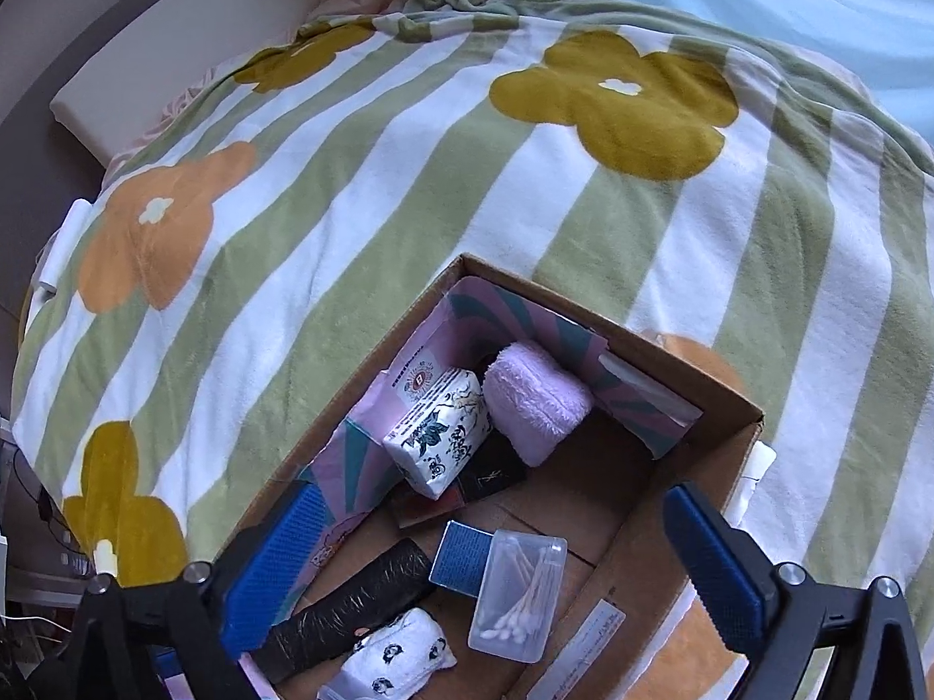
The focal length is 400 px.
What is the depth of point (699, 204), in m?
0.263
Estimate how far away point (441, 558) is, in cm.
19.3
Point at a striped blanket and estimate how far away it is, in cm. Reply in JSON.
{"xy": [708, 185], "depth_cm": 26.2}
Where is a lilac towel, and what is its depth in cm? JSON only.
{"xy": [535, 400], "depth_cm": 18.7}
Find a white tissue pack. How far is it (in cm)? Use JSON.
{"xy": [432, 442], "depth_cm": 19.7}
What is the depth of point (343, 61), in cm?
44.1
